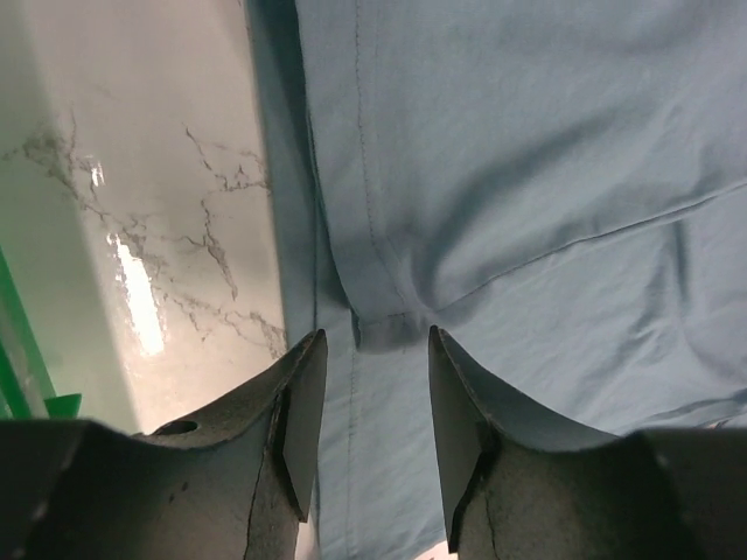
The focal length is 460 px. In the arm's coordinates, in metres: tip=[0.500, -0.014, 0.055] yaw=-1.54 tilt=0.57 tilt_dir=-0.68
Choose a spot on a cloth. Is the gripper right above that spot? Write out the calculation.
Cloth: at (509, 174)
Spot straight below the gripper: (338, 290)
Gap right in the picture ≈ 0.075 m
Gap up in the picture ≈ 0.039 m
Picture right, in the arm's axes = (cos(yaw), sin(yaw)) = (cos(-1.54), sin(-1.54)) = (0.031, -1.000)
Picture up, in the arm's axes = (-sin(yaw), cos(yaw)) = (1.000, 0.031)
Move = gap right * picture right + gap up * picture up = 0.075 * (0.031, -1.000) + 0.039 * (1.000, 0.031) = (0.041, -0.074) m
New position = tip + move = (0.500, -0.014) + (0.041, -0.074) = (0.541, -0.088) m
Distance to move = sqrt(0.041^2 + (-0.074)^2) = 0.085 m
Lined up (within 0.02 m)? 0.085 >= 0.02, so no
